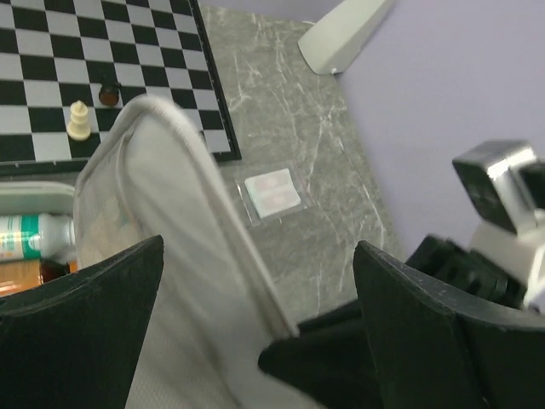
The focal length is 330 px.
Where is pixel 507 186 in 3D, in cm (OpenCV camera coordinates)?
(10.9, -0.9, 15.2)

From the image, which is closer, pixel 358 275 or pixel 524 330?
pixel 524 330

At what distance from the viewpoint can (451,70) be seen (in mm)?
571

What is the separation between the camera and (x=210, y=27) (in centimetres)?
59.8

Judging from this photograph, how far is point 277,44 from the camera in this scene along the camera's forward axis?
67.2 cm

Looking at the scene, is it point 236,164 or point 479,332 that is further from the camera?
point 236,164

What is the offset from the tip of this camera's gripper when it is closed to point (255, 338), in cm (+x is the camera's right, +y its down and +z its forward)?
(-0.3, 5.6, 3.6)

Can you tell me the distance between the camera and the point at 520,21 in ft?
1.586

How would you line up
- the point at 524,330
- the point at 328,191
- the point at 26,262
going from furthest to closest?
the point at 328,191 → the point at 26,262 → the point at 524,330

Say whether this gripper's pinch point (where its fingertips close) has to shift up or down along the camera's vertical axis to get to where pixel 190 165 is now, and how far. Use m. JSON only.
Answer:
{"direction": "up", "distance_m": 0.038}

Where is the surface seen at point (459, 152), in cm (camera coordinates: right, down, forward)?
(33.4, -9.5, 58.7)

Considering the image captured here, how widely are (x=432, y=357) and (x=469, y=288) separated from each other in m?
0.080

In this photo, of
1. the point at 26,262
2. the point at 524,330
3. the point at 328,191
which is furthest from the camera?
the point at 328,191

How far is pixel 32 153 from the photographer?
377 millimetres

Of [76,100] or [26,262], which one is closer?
[26,262]

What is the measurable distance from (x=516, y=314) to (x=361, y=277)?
6.6cm

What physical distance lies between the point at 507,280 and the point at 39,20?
0.562 meters

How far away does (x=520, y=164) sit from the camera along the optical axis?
149 millimetres

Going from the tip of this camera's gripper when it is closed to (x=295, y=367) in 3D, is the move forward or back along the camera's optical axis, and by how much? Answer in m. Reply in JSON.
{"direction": "forward", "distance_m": 0.026}

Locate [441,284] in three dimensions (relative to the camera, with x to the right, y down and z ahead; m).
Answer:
(0.049, 0.022, 0.095)

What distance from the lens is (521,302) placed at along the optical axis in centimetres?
13.6

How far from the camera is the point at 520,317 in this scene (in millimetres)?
68

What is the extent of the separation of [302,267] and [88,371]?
461 millimetres

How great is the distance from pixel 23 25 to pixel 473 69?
0.657 meters

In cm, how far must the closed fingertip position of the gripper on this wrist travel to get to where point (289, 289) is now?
38.0

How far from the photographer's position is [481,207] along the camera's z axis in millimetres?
175
